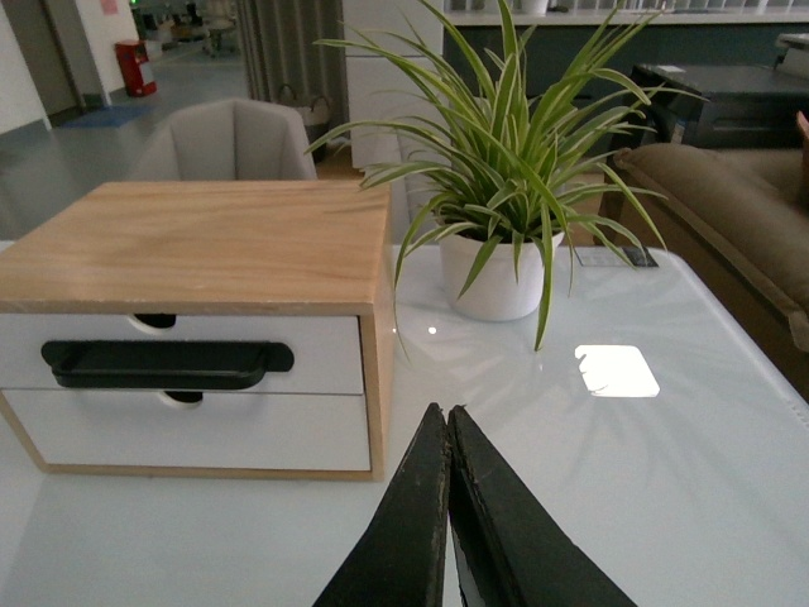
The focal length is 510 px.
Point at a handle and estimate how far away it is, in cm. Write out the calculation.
Position in the image: (158, 364)
Opposite edges: (49, 364), (291, 366)
Apparent span = sqrt((291 - 49)^2 + (366 - 364)^2) = 242 px
Physical span: about 18.6 cm
Distance from the camera = focal length * physical span / apparent span = 510 * 18.6 / 242 = 39.2 cm
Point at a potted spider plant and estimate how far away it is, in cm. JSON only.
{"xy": [507, 177], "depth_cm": 61.3}
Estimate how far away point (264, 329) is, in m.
0.387
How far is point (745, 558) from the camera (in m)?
0.430
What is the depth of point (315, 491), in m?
0.480
